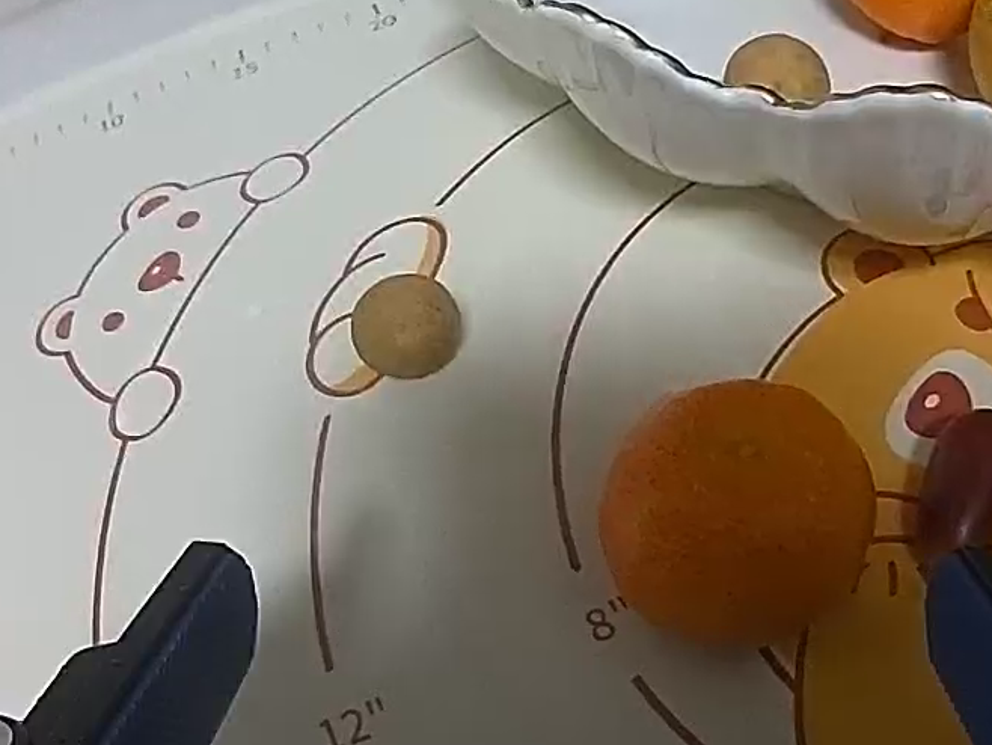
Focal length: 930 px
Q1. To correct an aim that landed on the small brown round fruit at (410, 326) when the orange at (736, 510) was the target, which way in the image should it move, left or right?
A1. Right.

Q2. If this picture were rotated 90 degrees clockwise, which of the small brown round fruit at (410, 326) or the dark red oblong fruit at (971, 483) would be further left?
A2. The dark red oblong fruit.

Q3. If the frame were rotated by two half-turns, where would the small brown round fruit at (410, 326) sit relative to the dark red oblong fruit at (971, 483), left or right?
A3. Left.

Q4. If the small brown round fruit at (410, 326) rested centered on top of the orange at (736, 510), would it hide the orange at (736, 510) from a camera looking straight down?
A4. No.

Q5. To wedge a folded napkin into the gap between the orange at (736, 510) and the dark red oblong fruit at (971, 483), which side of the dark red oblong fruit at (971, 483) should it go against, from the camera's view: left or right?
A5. Left.

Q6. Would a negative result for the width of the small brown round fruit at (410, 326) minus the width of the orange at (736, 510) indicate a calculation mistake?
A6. No.

